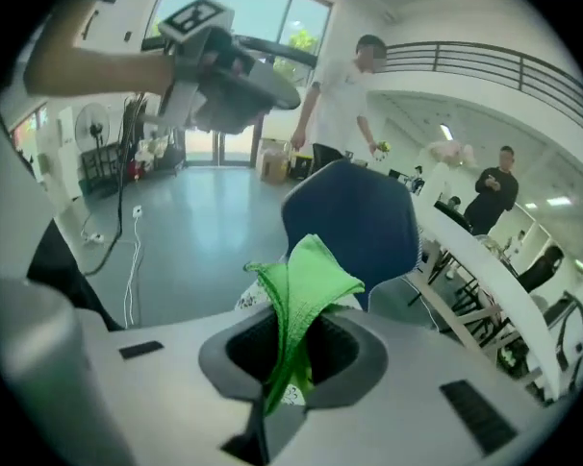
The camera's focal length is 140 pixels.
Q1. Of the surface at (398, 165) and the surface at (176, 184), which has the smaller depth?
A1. The surface at (176, 184).

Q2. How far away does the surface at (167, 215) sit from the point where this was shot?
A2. Approximately 4.2 ft.

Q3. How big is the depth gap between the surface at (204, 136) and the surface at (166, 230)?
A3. Approximately 3.9 ft.

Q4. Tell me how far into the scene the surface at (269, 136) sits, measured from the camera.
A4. Approximately 9.0 ft.

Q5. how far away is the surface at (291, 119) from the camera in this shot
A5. Approximately 8.7 ft.

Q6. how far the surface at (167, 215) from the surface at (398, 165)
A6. Approximately 20.7 ft.

